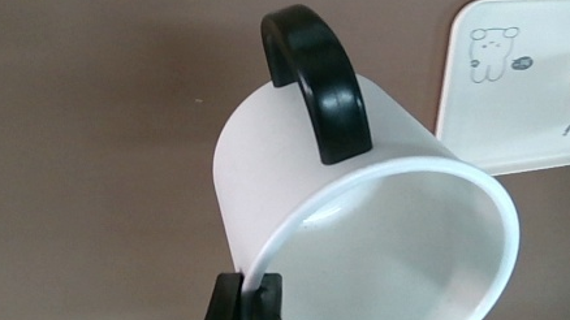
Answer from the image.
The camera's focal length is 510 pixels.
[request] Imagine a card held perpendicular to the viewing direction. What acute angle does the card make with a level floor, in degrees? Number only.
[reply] 33
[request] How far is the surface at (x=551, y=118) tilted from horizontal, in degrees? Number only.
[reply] 0
